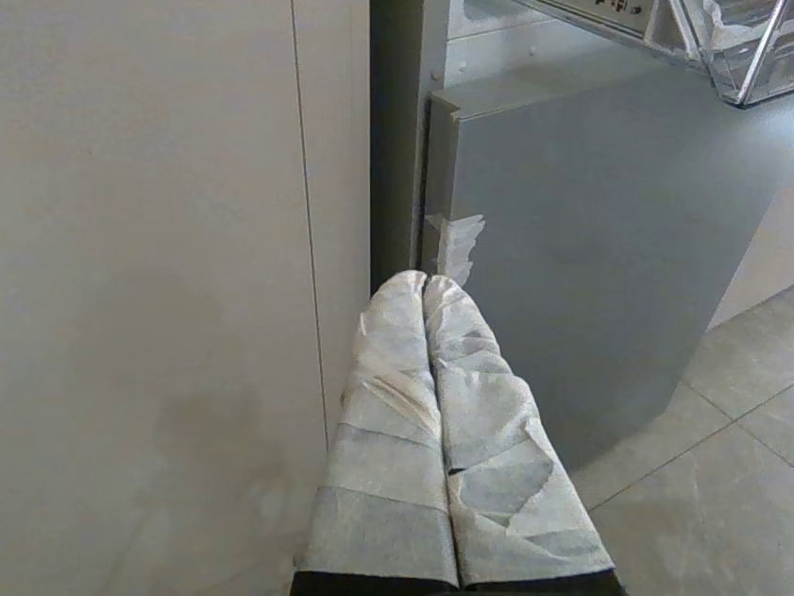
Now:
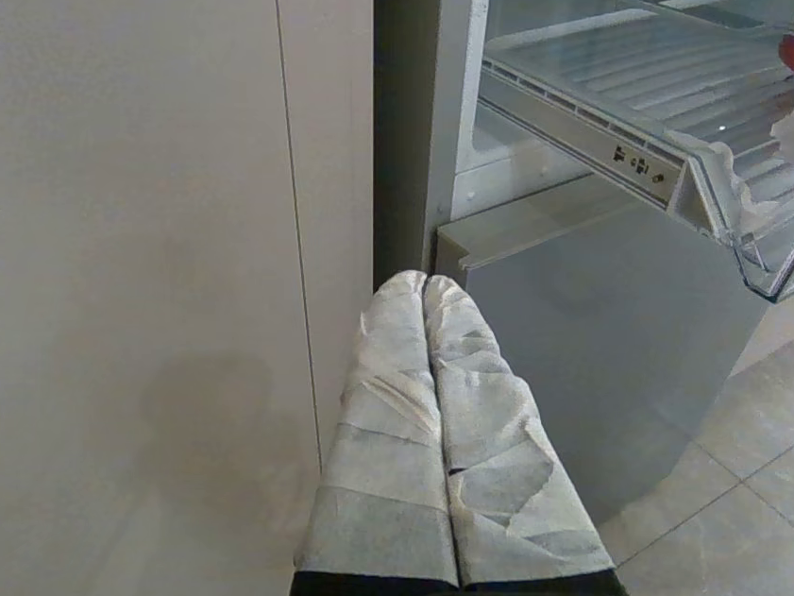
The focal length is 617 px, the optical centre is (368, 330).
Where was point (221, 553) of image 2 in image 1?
[223, 438]
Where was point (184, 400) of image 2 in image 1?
[190, 251]
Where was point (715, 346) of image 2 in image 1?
[704, 267]
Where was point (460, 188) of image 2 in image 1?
[452, 56]
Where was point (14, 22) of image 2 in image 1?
out of view
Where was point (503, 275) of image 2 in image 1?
[494, 138]
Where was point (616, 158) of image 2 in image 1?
[598, 1]
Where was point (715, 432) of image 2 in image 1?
[708, 375]
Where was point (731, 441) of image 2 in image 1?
[724, 384]
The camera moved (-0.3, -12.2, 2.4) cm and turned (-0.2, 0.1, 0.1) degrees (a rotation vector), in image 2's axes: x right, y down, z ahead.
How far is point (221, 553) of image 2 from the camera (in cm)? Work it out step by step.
Match in image 1: (223, 438)
Lens distortion: small
With the camera's turn undone = (223, 438) rotated by (0.2, -0.1, -0.1) degrees = (222, 436)
Disparity in y = 436 - 553 = -117 px
Pixels from centre = 436 - 330 = 106 px
Depth = (focal length * move down - pixels from centre * move ahead) / disparity = (617 * (-12.2) - 106 * 2.4) / (-117) = (-7527.4 - 254.4) / (-117) = -7781.8 / (-117) = 66.5 cm
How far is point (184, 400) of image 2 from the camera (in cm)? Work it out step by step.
Match in image 1: (190, 251)
Lens distortion: small
With the camera's turn undone = (190, 251) rotated by (0.2, -0.1, -0.1) degrees = (189, 249)
Disparity in y = 249 - 400 = -151 px
Pixels from centre = 249 - 330 = -81 px
Depth = (focal length * move down - pixels from centre * move ahead) / disparity = (617 * (-12.2) - (-81) * 2.4) / (-151) = (-7527.4 - (-194.4)) / (-151) = -7333 / (-151) = 48.6 cm
